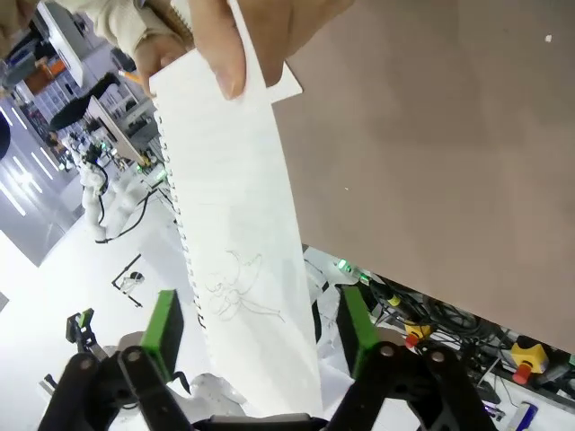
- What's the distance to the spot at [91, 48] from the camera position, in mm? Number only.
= 1437
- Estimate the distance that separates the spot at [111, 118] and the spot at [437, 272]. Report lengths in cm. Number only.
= 195.0
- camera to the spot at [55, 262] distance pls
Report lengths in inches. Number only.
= 99.4
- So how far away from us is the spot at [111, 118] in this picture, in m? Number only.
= 1.714
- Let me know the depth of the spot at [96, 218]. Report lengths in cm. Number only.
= 210.7
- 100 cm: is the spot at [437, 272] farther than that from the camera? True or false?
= false
